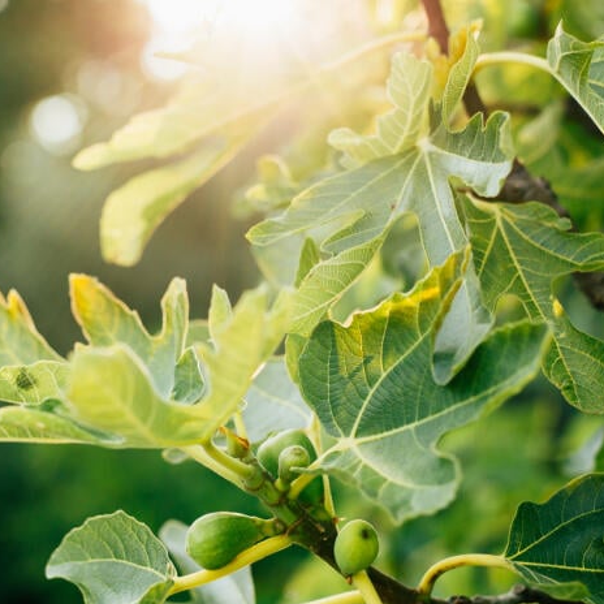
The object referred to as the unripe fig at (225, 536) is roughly 3.7 cm long.
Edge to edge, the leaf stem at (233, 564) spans 0.5 cm.
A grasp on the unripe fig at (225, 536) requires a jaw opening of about 1.9 cm.
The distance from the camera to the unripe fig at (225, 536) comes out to 55.6 cm.
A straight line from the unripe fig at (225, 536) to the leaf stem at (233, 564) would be 1.5 cm long.
